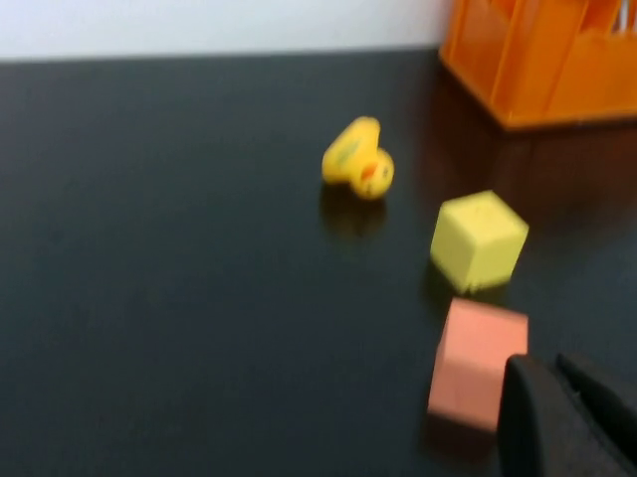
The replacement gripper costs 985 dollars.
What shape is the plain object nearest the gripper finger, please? A rectangular block
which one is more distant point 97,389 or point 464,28 point 464,28
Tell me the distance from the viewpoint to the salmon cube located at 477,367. approximately 26.9 cm
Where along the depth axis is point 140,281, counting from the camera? approximately 34.2 cm
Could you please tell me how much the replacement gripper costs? The replacement gripper costs 985 dollars.
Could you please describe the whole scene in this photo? A few small objects rest on a dark, slightly reflective surface: a yellow item with rounded parts, a yellow cube and a salmon-coloured block. Part of an orange structure is visible at the top right, and a dark gripper finger reaches in from the bottom right. A pale strip runs along the top edge behind the surface.
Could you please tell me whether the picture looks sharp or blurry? The picture looks somewhat soft and blurry.
